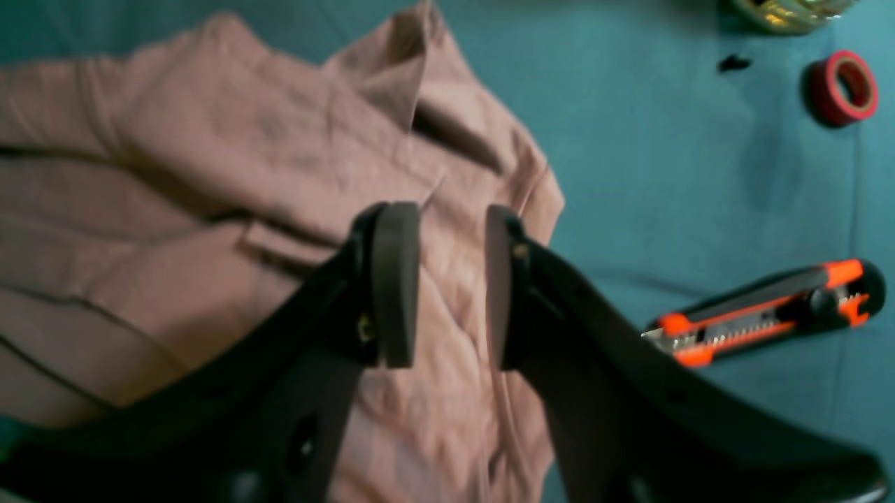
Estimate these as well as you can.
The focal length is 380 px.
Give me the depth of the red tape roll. 0.250 m
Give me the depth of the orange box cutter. 0.226 m
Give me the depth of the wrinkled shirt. 0.201 m
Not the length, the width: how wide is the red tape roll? 0.043 m
